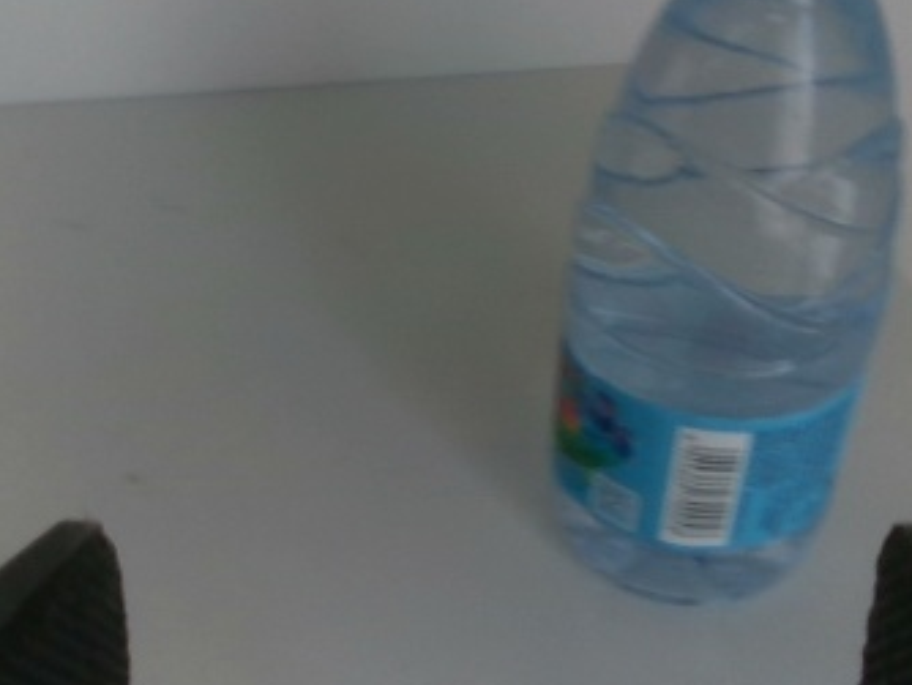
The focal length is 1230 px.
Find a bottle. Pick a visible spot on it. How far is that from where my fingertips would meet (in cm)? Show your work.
Where the fingertips would meet: at (500, 605), depth ≈ 11.9 cm
Bottle: at (689, 457), depth ≈ 24.6 cm
Forward = object depth − fingertip depth = 24.6 − 11.9 = 12.7 cm
Right of the fingertips ≈ 4.5 cm
Down from the fingertips ≈ 0.4 cm
Straight-line distance = √(forward² + right² + down²) = √(12.7² + 4.5² + 0.4²) = 13.5 cm
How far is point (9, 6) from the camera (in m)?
0.477
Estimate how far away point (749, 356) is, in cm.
23.4
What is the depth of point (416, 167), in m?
0.462
